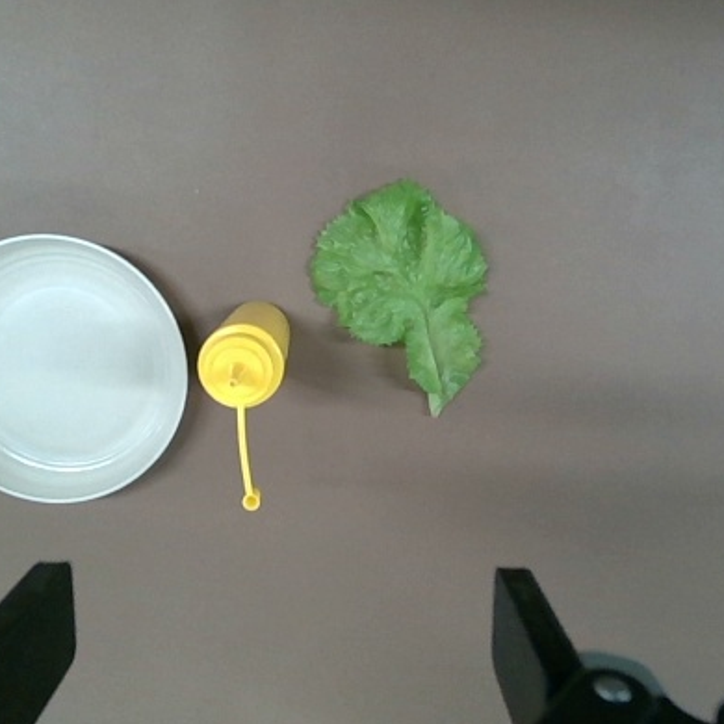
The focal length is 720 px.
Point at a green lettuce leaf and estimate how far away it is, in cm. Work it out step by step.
Location: (400, 268)
Endpoints: (341, 213), (479, 349)
Apparent size = √((479 - 341)² + (349 - 213)²) = 194 px
Real size ≈ 14.1 cm
Distance = focal length × real size / apparent size = 720 × 14.1 / 194 = 52.3 cm
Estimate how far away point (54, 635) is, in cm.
14.1
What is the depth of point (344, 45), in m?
0.510
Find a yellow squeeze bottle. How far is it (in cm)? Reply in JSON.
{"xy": [244, 355], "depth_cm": 38.5}
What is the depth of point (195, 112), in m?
0.517
